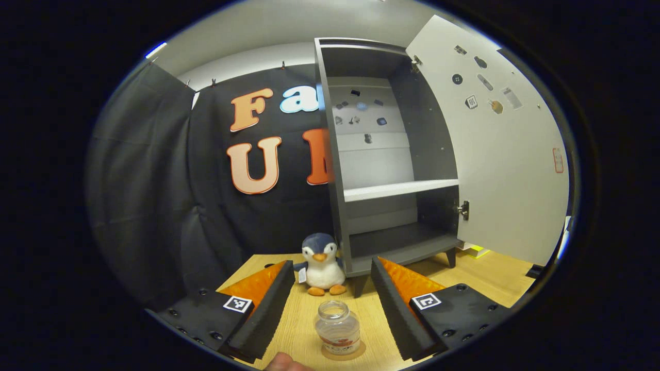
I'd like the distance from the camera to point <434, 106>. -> 40 cm.
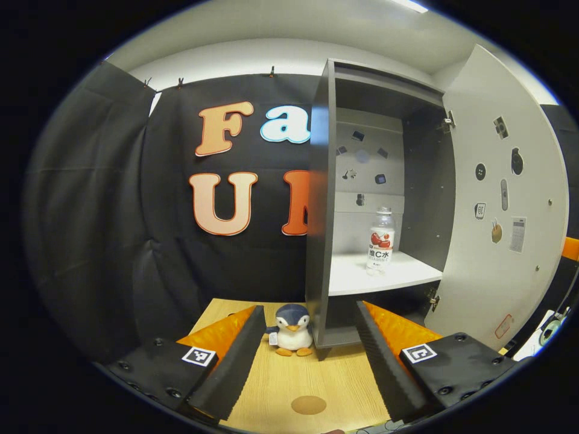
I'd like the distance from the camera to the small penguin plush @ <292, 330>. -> 46 cm.
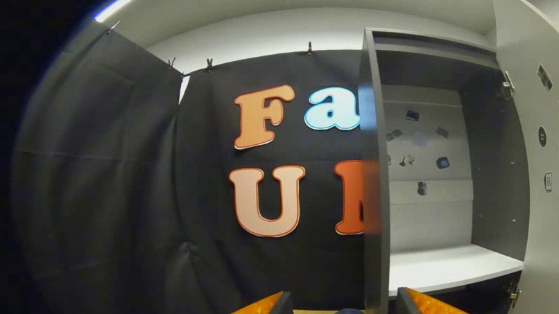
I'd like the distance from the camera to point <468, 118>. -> 53 cm.
